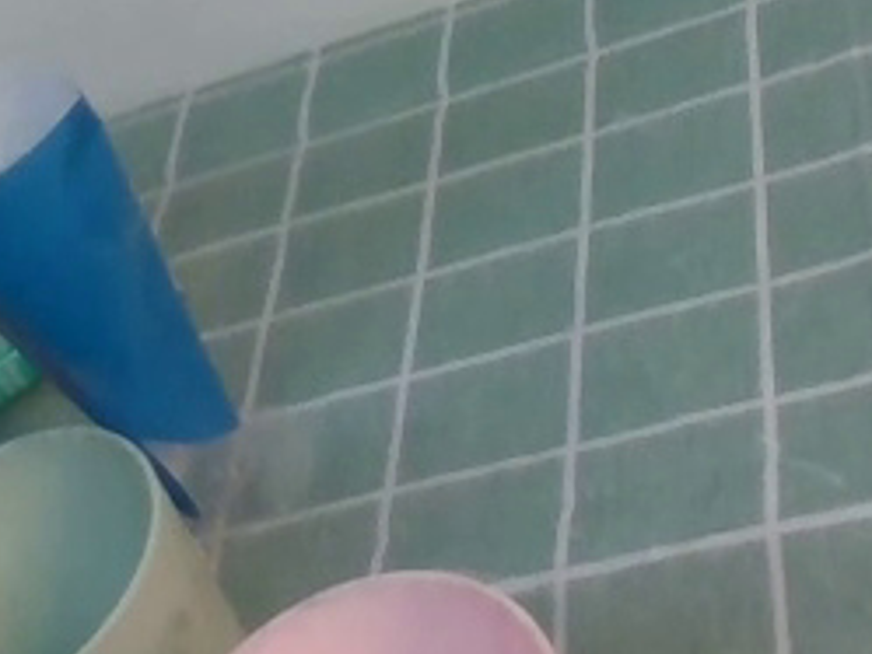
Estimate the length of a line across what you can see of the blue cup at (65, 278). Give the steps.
Real size ≈ 4.4 cm
Edge pixels: (8, 336), (139, 205)
Size in pixels = √((139 − 8)² + (336 − 205)²) = 185 px
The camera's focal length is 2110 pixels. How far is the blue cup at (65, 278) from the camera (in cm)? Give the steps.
Distance from the camera = focal length × real size ÷ size in pixels = 2110 × 4.4 ÷ 185 = 50.2 cm
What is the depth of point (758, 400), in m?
0.496
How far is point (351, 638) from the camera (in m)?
0.378
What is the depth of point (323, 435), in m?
0.557
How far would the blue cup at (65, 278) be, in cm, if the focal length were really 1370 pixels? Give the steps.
Distance from the camera = focal length × real size ÷ size in pixels = 1370 × 4.4 ÷ 185 = 32.6 cm
